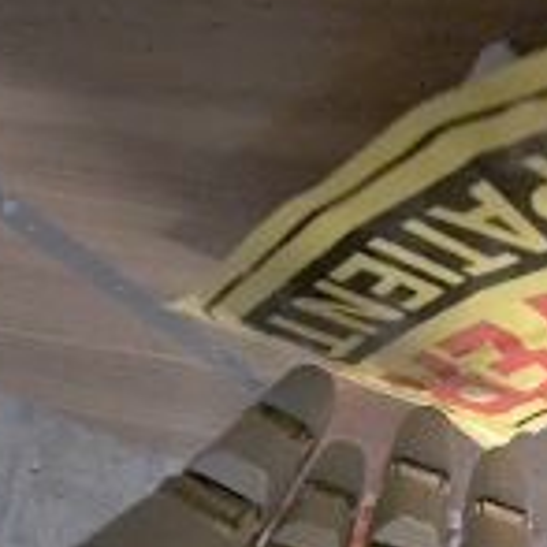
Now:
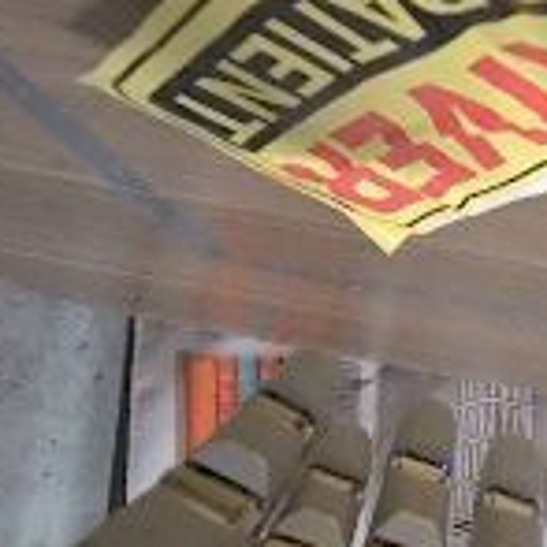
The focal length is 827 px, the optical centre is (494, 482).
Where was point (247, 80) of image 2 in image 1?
[347, 297]
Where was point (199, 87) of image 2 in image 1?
[294, 307]
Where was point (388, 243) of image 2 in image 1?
[491, 441]
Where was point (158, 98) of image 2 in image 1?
[249, 319]
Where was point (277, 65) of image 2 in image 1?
[380, 282]
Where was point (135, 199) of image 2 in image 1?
[232, 378]
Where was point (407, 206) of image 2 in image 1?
[515, 408]
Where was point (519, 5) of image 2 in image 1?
out of view
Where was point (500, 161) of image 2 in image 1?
out of view
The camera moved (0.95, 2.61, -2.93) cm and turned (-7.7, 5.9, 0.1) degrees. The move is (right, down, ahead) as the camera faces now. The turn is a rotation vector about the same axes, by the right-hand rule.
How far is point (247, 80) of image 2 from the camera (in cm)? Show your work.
Match in image 1: (347, 297)
Lens distortion: small, but non-square pixels can throw off triangulation
Depth by eye ≈ 19.4 cm
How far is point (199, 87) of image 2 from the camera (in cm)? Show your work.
Match in image 1: (294, 307)
Lens distortion: small, but non-square pixels can throw off triangulation
Depth by eye ≈ 19.9 cm
